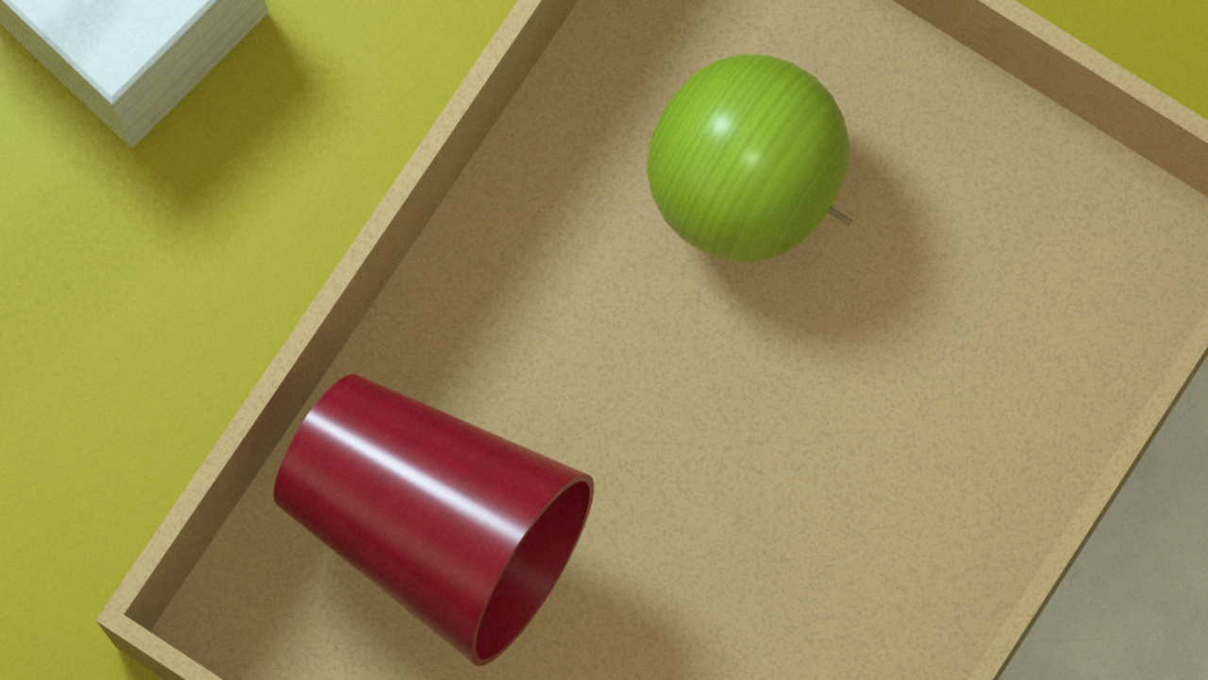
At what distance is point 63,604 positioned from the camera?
2.029 meters

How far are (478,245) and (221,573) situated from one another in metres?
0.168

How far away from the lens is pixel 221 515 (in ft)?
6.611

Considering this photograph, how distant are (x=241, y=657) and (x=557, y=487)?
0.171m

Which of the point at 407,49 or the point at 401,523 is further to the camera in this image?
the point at 407,49

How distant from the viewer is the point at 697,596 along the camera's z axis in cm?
202.1

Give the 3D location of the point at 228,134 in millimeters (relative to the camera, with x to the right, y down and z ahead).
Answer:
(-153, -83, 2067)

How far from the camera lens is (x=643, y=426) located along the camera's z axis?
203.5cm

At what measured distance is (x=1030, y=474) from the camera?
2.029 m

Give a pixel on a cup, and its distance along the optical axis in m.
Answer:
(435,511), 1.926 m

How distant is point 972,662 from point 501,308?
236 mm

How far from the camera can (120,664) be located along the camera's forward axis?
6.639 ft

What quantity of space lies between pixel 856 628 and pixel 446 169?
24.4 cm

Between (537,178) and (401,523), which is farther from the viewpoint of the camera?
(537,178)

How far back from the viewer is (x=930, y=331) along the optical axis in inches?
80.36

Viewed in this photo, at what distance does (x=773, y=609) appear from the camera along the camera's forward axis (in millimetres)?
2019

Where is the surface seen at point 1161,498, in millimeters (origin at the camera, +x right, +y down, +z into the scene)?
(222, 63, 2029)
